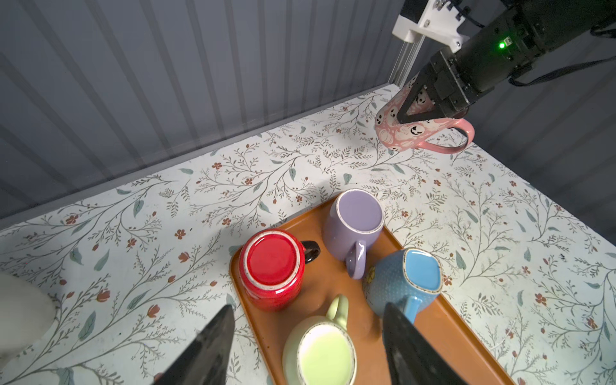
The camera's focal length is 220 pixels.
<question>If this photo were flipped left-to-right, would the pink ghost-patterned mug at (410, 133) be to the left or right of the upside-down red mug at (271, 266)?</question>
<answer>Left</answer>
<question>Tap the upside-down red mug at (271, 266) on its right side, camera view. Does the upside-down red mug at (271, 266) end up closer or farther, relative to the pink ghost-patterned mug at (410, 133)?</question>
<answer>Farther</answer>
